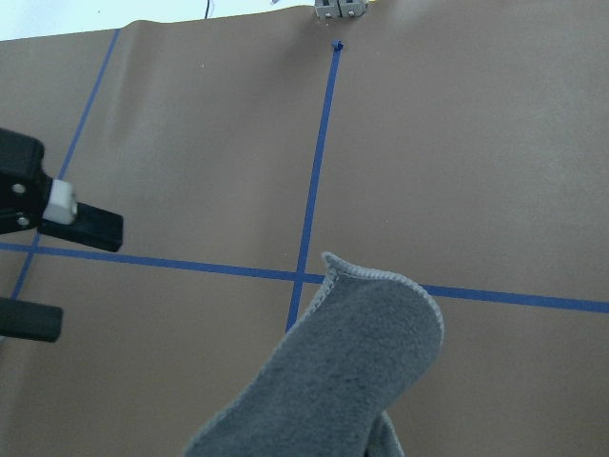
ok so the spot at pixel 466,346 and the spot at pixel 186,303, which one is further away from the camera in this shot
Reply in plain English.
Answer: The spot at pixel 186,303 is more distant.
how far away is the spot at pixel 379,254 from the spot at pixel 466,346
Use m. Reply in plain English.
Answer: Close to 0.126 metres.
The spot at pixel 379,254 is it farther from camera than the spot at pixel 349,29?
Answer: no
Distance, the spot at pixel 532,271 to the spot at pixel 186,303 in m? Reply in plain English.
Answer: My estimate is 0.376 metres.
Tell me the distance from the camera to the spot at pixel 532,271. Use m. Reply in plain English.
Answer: Around 0.429 metres.
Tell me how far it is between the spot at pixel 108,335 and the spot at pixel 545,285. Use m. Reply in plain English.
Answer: I'd say 0.488 metres.
